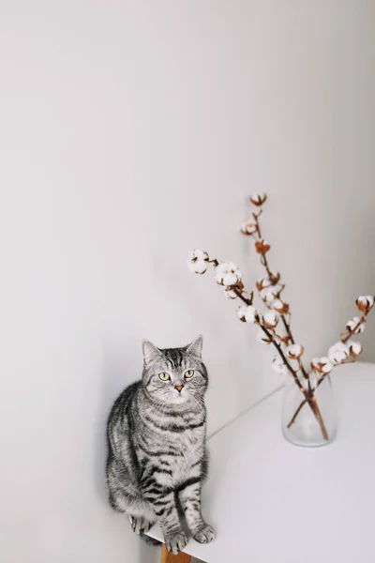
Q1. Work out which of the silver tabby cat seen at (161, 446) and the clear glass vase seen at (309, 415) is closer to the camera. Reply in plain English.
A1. That's the silver tabby cat.

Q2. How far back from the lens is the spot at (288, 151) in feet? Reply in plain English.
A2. Close to 6.8ft.

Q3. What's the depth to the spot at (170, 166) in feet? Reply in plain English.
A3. Roughly 5.3ft from the viewpoint.

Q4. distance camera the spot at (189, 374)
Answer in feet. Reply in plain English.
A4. 4.8ft or so.

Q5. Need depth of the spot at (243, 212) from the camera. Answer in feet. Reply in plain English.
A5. Its depth is about 6.3ft.

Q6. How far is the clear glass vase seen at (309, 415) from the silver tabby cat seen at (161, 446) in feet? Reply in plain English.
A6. Estimated: 1.4ft.

